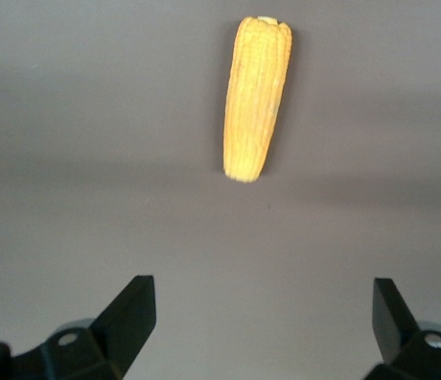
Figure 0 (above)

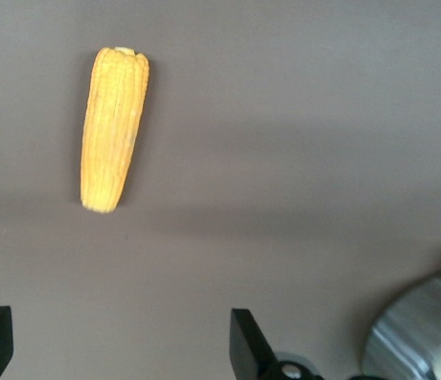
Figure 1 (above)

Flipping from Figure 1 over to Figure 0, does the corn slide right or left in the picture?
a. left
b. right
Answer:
b. right
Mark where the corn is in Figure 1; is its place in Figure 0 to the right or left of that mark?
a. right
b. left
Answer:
a. right
